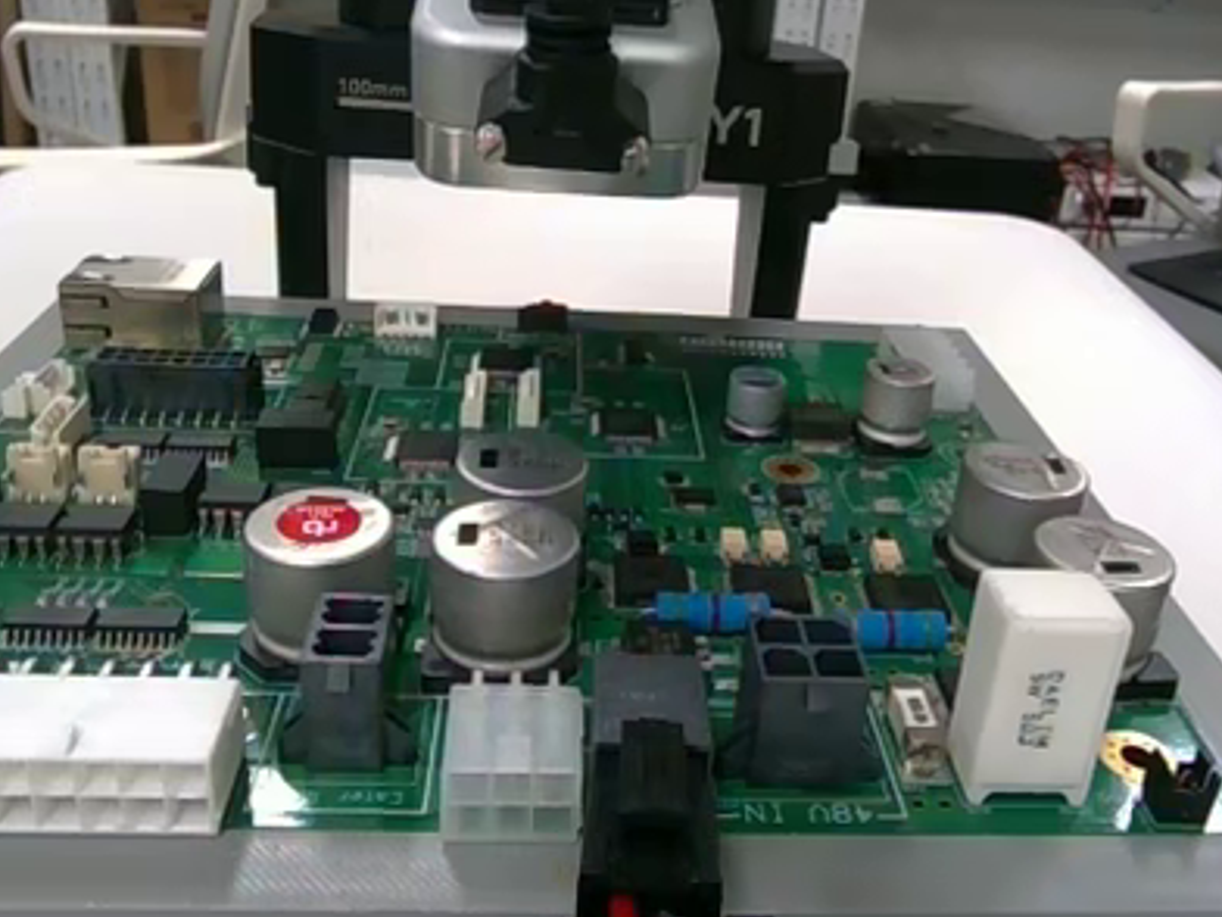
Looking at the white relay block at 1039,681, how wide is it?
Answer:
1.6 centimeters
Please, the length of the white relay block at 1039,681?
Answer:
2.5 centimeters
